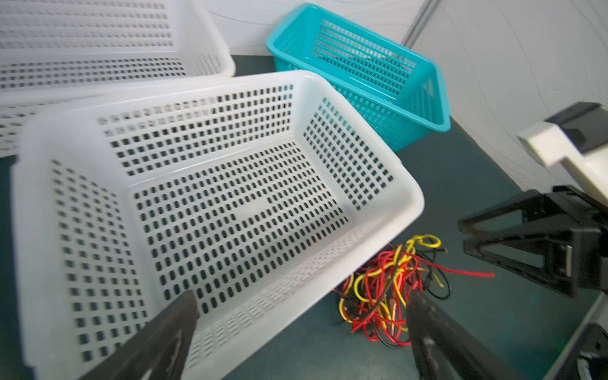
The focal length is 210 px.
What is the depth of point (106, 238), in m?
0.204
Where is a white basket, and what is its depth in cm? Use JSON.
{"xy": [233, 190], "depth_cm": 31.1}
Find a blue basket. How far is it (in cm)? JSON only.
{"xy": [389, 81], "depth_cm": 55.4}
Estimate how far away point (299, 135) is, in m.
0.396
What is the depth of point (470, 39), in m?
0.589
